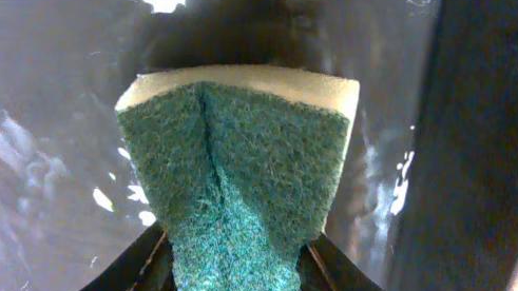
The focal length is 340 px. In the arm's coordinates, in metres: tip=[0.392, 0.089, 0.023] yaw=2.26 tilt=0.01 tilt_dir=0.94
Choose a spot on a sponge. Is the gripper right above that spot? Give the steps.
Sponge: at (236, 129)
Spot straight below the gripper: (231, 230)
Offset right in the picture: about 0.002 m
Offset up in the picture: about 0.035 m
Picture right, in the arm's axes = (cos(yaw), sin(yaw)) = (cos(2.26), sin(2.26)) = (-0.636, 0.772)
Picture up, in the arm's axes = (-sin(yaw), cos(yaw)) = (-0.772, -0.636)
Move = offset right * picture right + offset up * picture up = 0.002 * (-0.636, 0.772) + 0.035 * (-0.772, -0.636) = (-0.028, -0.021) m
Target = tip + move = (0.392, 0.089) + (-0.028, -0.021) = (0.364, 0.068) m
Length of the move = sqrt((-0.028)^2 + (-0.021)^2) = 0.035 m
Lined up (within 0.02 m)? 0.035 >= 0.02, so no
